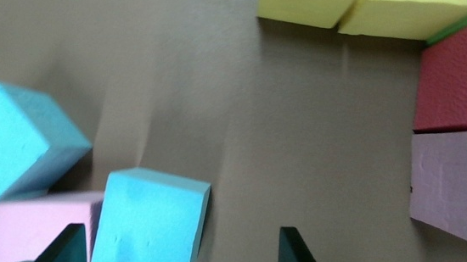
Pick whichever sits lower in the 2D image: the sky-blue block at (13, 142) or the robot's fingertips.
The robot's fingertips
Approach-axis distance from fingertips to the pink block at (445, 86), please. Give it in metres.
Approximately 0.050 m
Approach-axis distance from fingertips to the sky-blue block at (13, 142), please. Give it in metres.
Approximately 0.045 m
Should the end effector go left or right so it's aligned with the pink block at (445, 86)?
Right
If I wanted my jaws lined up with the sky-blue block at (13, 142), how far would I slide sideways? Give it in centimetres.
Left by 11.0 cm
